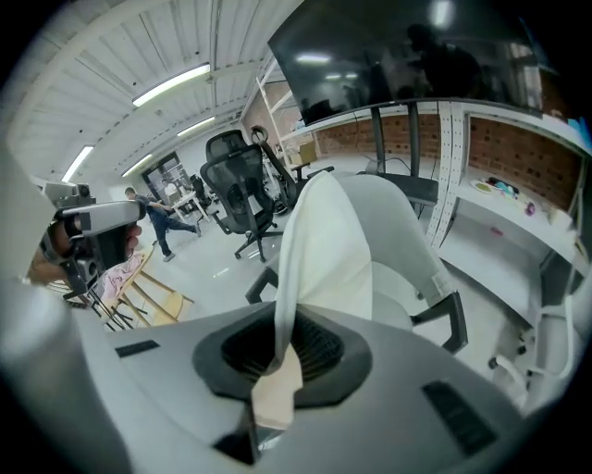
the surface at [275, 245] to the surface at [185, 123] straight line: 4.5 metres.
camera-to-surface at [189, 158] distance: 3.9 metres.
the surface at [203, 271] vs the surface at [280, 150] farther: The surface at [280, 150].
